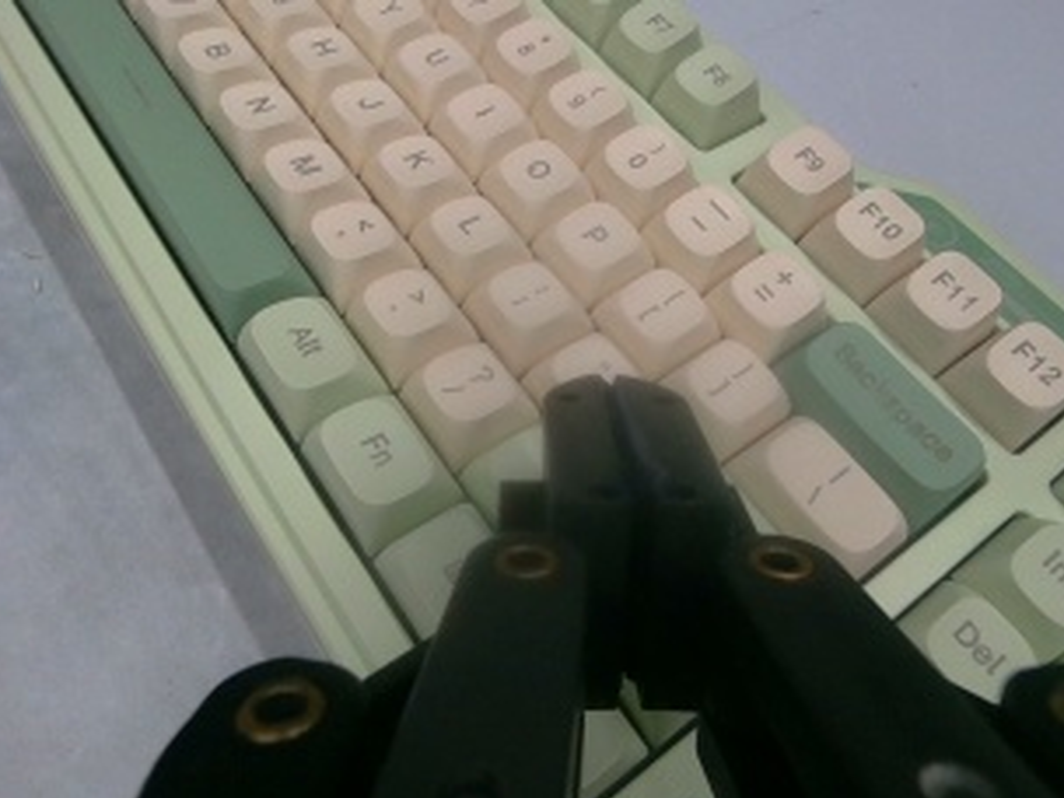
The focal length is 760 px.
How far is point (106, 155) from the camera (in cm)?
14.9
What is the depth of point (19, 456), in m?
0.139
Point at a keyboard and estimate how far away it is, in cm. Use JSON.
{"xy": [435, 204], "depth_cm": 14.4}
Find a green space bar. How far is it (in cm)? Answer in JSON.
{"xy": [222, 239], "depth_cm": 13.4}
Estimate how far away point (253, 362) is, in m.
0.128
